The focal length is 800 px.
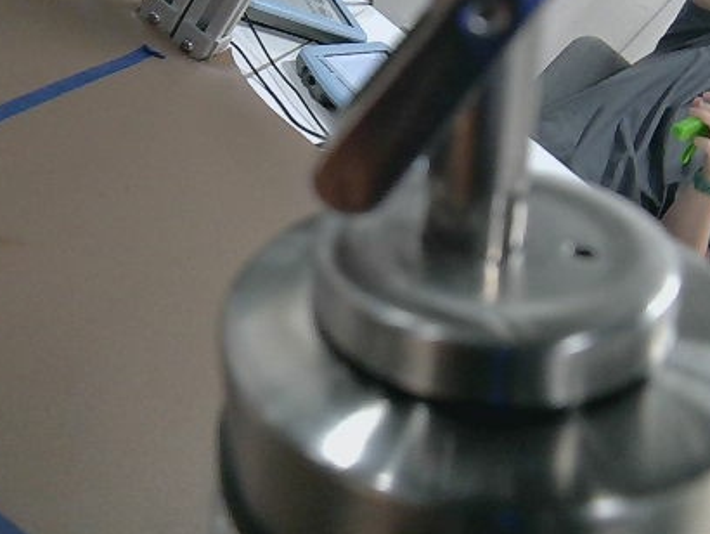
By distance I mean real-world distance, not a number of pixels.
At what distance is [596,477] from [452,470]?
0.73 inches

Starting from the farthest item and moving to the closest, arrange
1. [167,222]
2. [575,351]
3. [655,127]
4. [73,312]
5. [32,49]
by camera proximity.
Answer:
[655,127], [32,49], [167,222], [73,312], [575,351]

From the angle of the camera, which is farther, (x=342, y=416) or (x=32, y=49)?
(x=32, y=49)

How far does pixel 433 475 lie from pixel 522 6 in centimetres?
6.1

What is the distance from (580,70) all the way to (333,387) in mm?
1669

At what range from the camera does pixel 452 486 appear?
10.3cm

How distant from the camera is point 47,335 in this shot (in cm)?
37.6

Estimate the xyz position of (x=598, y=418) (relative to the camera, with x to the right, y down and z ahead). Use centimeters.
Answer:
(3.3, 2.1, 11.1)

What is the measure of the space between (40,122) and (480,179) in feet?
1.363

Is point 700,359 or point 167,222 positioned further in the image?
point 167,222

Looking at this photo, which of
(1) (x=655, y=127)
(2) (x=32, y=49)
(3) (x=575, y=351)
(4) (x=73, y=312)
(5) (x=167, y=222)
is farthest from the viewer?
(1) (x=655, y=127)

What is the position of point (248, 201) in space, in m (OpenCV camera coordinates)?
(-0.072, -0.044, 0.538)

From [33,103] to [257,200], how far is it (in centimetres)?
15.3

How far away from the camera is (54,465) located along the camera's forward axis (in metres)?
0.336

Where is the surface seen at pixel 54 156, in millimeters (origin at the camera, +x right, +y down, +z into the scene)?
(-171, -63, 456)

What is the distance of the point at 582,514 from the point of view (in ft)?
0.333

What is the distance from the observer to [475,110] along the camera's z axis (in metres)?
0.107

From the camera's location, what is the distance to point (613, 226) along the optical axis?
0.128m

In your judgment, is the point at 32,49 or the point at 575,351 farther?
the point at 32,49

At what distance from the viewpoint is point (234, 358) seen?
0.120 meters

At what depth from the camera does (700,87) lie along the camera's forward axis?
1531 mm

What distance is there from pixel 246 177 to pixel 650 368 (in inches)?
18.27

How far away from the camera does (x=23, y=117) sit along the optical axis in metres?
0.462
